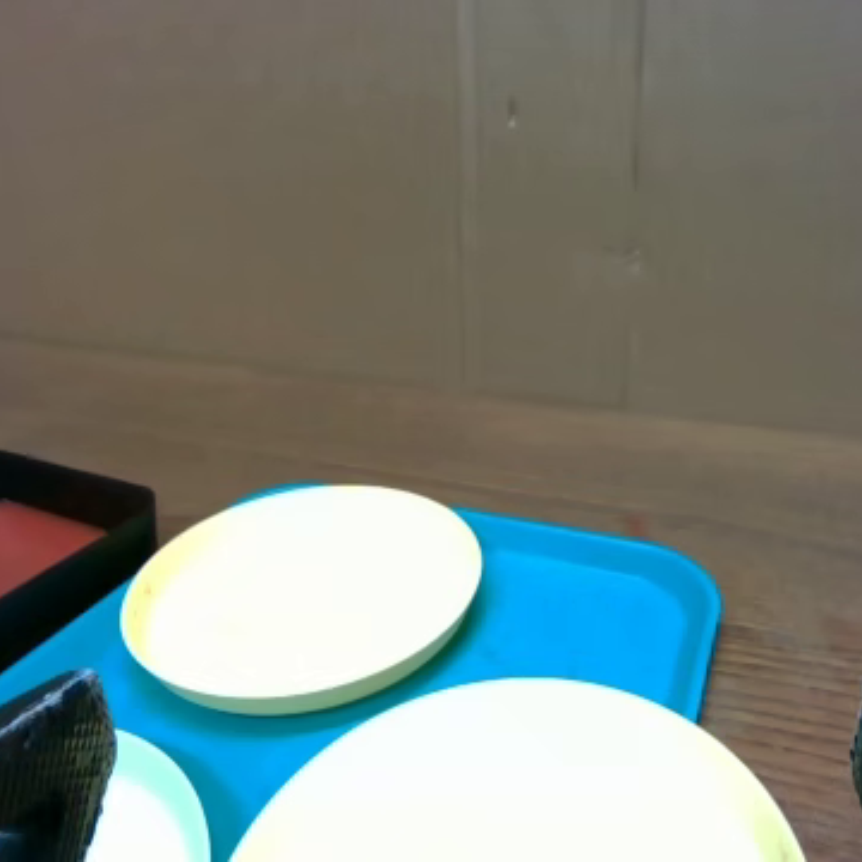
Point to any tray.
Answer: column 642, row 597
